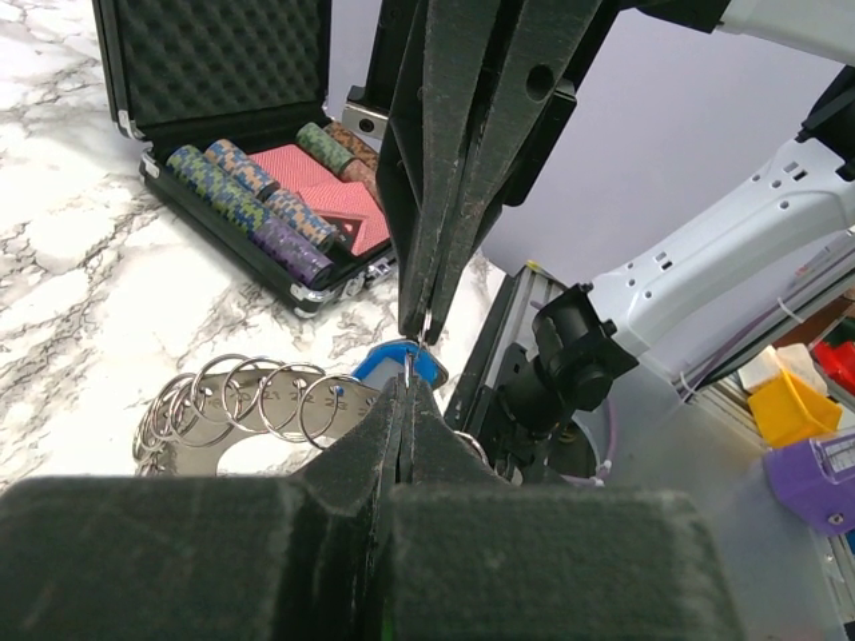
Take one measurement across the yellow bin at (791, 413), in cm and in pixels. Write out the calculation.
Real span: about 10.6 cm
Opposite edges: (755, 421), (821, 396)
Span in the image = sqrt((821 - 755)^2 + (421 - 396)^2) = 71 px
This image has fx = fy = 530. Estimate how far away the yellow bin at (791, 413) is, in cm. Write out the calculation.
Depth = focal length * real span / span in the image = 530 * 10.6 / 71 = 79.1 cm
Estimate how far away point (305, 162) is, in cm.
60.2
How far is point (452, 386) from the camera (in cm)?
51.9
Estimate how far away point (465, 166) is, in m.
0.150
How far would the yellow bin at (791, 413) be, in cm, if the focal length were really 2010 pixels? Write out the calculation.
Depth = focal length * real span / span in the image = 2010 * 10.6 / 71 = 300.1 cm
